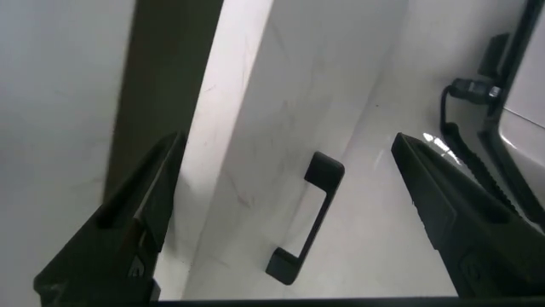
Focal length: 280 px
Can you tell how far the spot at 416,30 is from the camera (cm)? 53.3 cm
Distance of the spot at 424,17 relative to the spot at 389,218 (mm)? 405 mm
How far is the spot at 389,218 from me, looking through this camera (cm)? 58.5 cm
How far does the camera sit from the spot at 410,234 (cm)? 57.1 cm
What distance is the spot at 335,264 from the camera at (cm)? 64.6 cm
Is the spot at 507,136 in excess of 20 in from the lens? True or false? False
